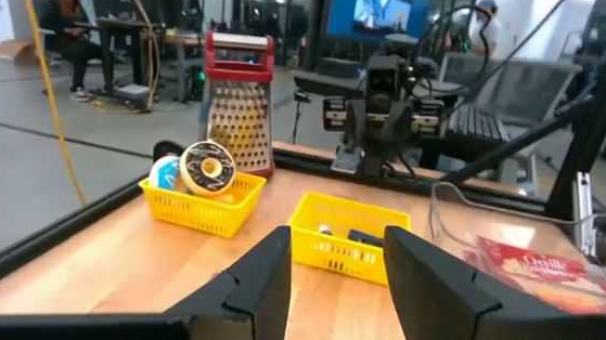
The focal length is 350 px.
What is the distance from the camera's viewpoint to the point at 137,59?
4400mm

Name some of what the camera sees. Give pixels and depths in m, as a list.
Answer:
- toy donut [207, 168]: 0.518 m

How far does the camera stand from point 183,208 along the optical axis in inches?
18.82

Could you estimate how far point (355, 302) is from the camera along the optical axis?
0.39 metres

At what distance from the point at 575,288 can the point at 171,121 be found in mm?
3930

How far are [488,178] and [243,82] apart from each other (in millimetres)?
617

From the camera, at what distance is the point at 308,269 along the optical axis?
1.444ft

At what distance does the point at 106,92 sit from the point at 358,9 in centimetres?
404.3

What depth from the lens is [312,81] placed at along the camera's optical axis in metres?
1.18

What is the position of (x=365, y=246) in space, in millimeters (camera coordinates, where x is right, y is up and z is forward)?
(73, -88, 404)

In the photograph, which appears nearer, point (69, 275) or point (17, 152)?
point (69, 275)

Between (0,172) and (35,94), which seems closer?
(0,172)

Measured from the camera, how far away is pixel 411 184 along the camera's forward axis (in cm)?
70.3

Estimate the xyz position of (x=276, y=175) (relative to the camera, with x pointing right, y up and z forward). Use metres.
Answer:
(-0.053, -0.012, 0.712)

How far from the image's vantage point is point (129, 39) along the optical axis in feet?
14.11

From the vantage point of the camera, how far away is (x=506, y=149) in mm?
647

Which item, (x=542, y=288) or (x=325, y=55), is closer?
(x=542, y=288)

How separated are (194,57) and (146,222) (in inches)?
185.65
